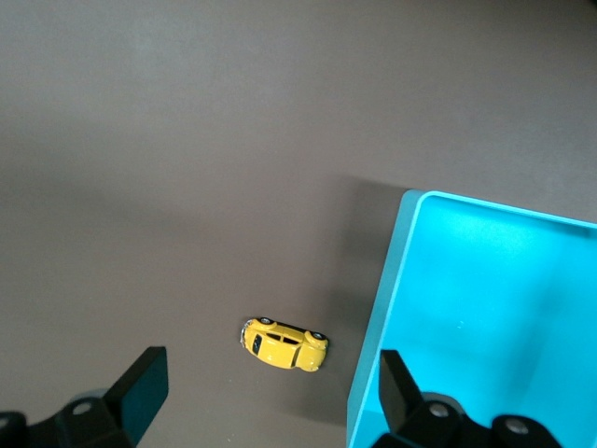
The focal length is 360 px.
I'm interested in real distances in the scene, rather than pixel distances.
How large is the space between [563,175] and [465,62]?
0.560ft

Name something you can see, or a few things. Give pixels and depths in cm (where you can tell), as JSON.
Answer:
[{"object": "yellow beetle car", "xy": [284, 343], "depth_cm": 43.7}, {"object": "teal bin", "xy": [384, 309]}]

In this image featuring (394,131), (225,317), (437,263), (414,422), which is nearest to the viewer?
(414,422)

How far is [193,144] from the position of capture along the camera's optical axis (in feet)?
1.39

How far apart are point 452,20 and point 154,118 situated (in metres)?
0.35

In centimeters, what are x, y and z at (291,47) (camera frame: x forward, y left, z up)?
(39.5, 1.0, 19.6)

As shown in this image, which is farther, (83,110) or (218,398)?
(218,398)

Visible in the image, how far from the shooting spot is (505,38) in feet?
1.25

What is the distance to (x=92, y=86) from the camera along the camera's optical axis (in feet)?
1.37

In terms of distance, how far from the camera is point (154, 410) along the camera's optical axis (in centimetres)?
13.7

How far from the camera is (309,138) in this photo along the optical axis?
414 millimetres

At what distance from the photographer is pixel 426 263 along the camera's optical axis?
1.431 feet

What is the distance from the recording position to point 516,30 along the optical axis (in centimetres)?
37.8

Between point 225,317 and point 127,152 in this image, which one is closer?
point 127,152

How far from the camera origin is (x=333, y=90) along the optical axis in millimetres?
401

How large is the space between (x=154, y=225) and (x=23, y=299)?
0.22m

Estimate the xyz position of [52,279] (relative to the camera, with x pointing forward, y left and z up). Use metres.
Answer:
(0.473, 0.328, -0.071)

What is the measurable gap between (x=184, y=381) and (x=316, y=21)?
48.2cm
